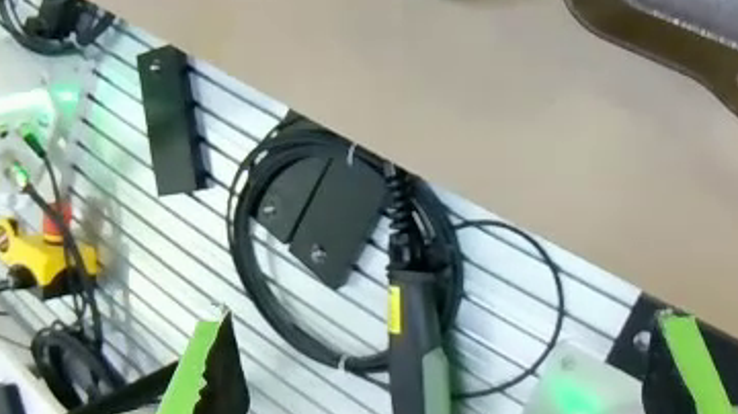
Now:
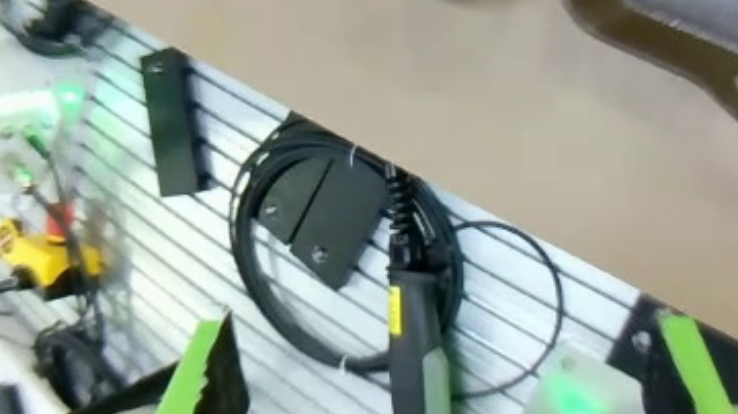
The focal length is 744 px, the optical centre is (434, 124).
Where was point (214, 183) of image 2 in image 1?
[212, 182]
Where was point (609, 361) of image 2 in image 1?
[610, 361]
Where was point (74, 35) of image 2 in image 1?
[72, 34]
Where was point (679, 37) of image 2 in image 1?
[680, 36]
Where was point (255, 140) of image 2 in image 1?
[253, 138]
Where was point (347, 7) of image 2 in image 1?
[347, 5]
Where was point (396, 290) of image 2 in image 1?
[396, 289]
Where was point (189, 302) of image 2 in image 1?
[187, 301]
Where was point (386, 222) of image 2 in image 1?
[385, 221]
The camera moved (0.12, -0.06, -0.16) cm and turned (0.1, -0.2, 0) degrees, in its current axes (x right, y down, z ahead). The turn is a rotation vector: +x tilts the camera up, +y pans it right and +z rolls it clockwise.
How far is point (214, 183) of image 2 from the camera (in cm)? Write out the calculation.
In image 1: (212, 182)
Lens distortion: too large to triangulate
Depth ≈ 70.4 cm
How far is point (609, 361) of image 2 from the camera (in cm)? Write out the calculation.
In image 1: (610, 361)
Lens distortion: too large to triangulate
Depth ≈ 54.7 cm
